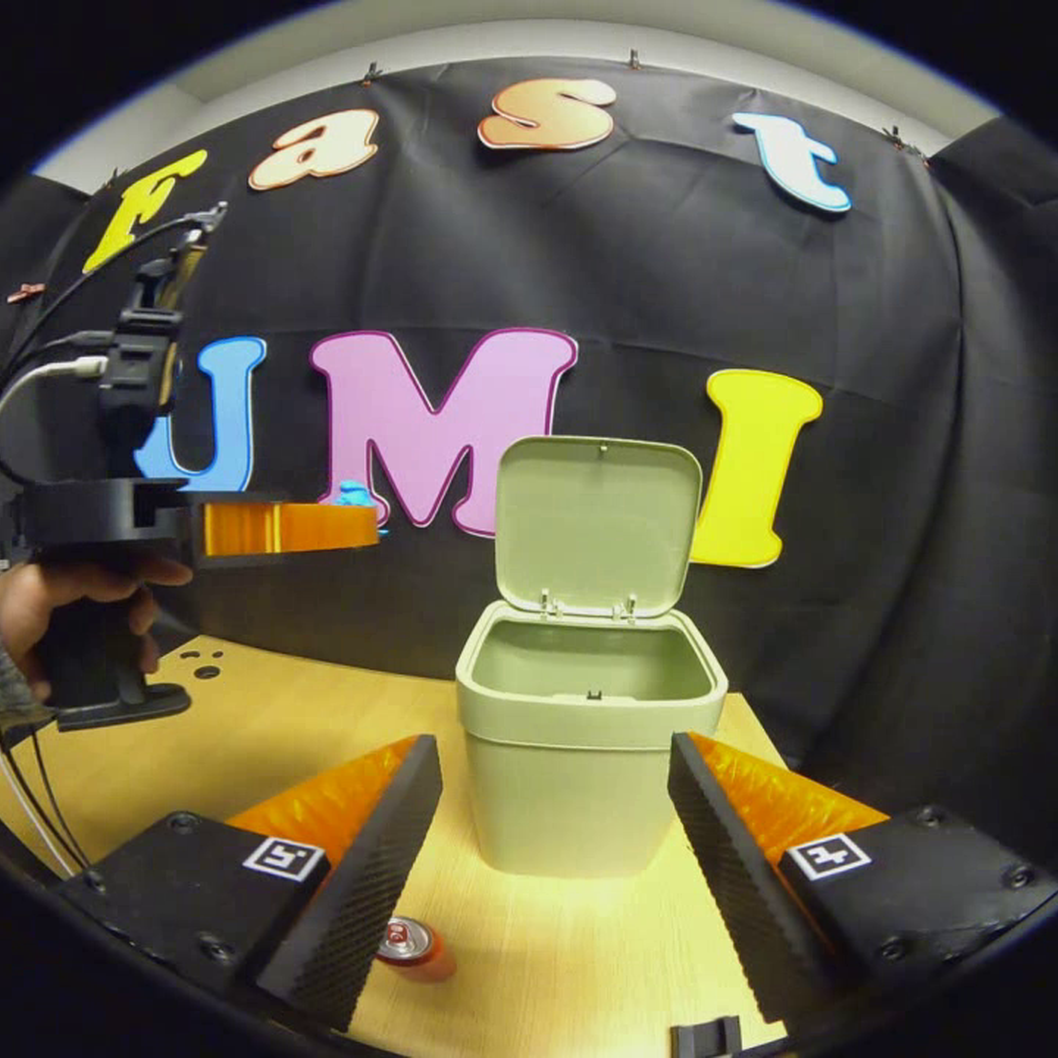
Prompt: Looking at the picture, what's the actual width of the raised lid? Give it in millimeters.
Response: 191 mm

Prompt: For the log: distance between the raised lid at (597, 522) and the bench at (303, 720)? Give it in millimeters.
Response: 547 mm

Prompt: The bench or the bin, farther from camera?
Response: the bench

